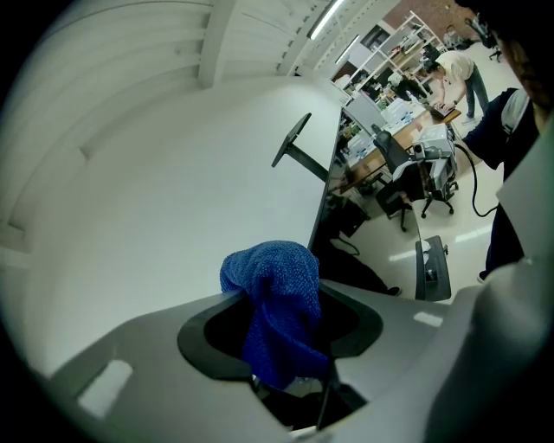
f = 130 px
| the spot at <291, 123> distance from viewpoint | 41in. |
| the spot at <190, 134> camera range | 23in. |
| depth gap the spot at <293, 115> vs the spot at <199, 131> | 19in. |
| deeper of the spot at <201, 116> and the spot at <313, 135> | The spot at <313, 135>. |
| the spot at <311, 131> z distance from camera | 44in. |
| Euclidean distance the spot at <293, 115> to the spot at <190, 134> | 39in. |
